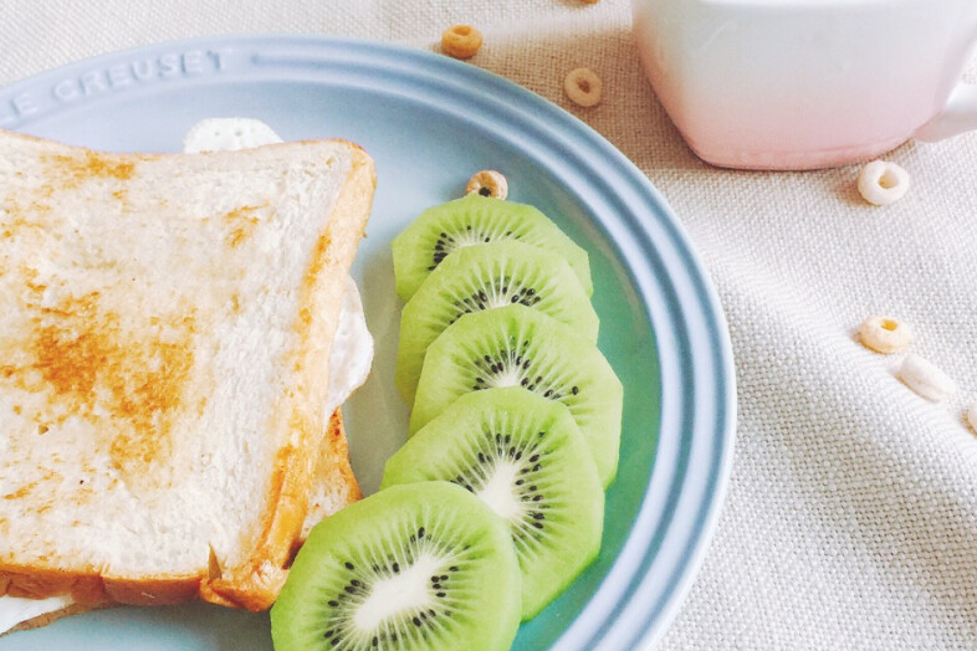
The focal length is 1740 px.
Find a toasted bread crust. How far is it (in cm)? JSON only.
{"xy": [311, 396], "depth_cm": 34.7}
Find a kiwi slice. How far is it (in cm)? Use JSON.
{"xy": [398, 604], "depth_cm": 32.3}
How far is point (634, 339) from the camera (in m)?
0.371
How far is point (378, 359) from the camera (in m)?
0.374
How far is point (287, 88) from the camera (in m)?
0.416
